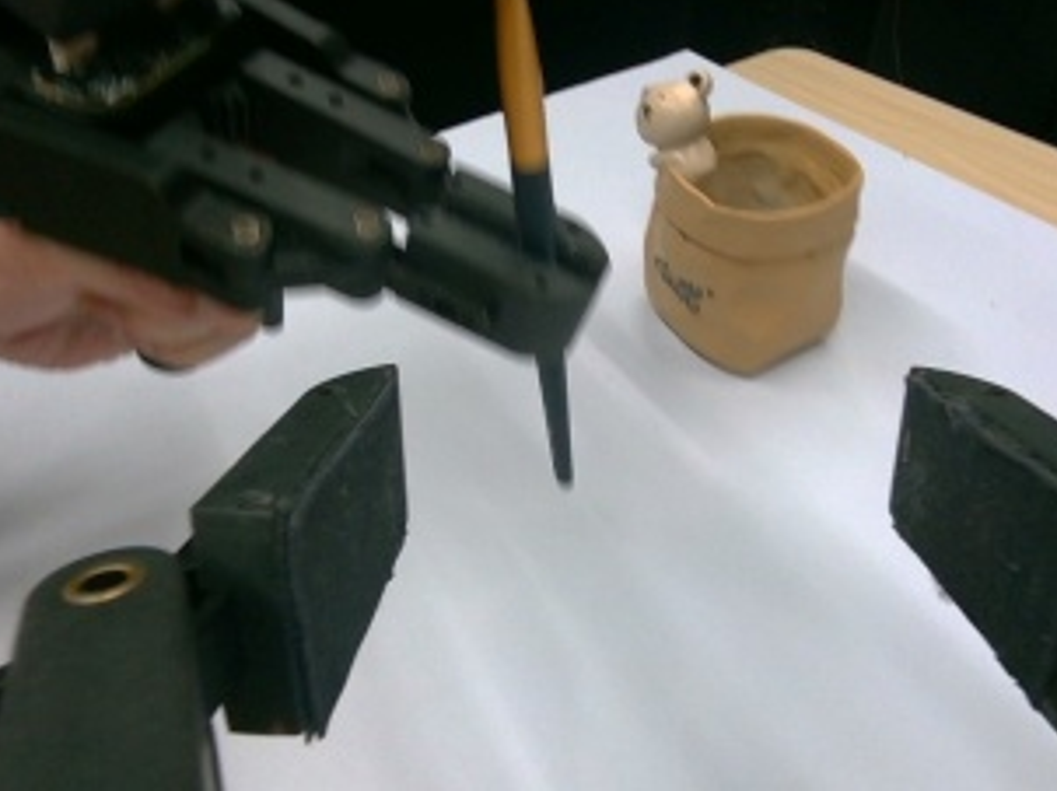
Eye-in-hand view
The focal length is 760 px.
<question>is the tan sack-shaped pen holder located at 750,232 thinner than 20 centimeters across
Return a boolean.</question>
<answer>true</answer>
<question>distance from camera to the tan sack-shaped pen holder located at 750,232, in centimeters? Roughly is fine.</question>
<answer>roughly 26 centimeters</answer>
